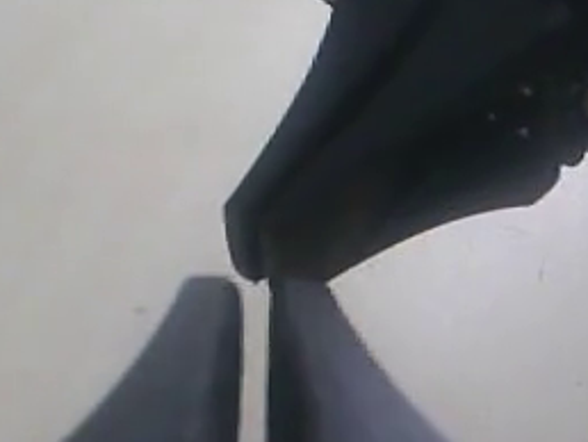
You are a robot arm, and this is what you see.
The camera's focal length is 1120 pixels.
From the viewpoint of this photo, the spot at <256, 222> is 202 millimeters away.
The distance from the camera to the spot at <108, 192> is 493 millimeters.
The z-distance from the camera to the spot at <99, 358> is 418 millimeters.
The camera depth at the spot at <363, 308> is 448 millimeters.
Of the spot at <390, 217> and the spot at <564, 422>, the lower depth value goes to the spot at <390, 217>.
Looking through the camera, the spot at <379, 181> is about 207 millimeters away.
